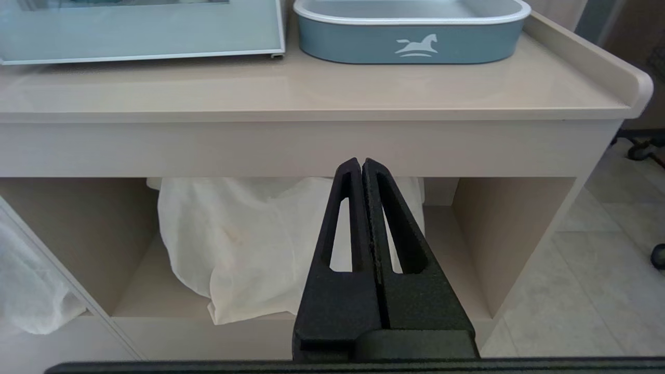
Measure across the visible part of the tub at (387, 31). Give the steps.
Physical span ~ 30.8 cm
Edge pixels: (300, 31), (521, 31)
Apparent span = 521 - 300 = 221 px
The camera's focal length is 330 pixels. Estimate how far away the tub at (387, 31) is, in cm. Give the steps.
Depth = focal length * physical span / apparent span = 330 * 30.8 / 221 = 46.0 cm
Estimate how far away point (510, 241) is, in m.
0.619
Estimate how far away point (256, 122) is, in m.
0.383
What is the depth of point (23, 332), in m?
0.742
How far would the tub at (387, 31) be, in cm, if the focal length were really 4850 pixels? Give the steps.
Depth = focal length * physical span / apparent span = 4850 * 30.8 / 221 = 675.9 cm
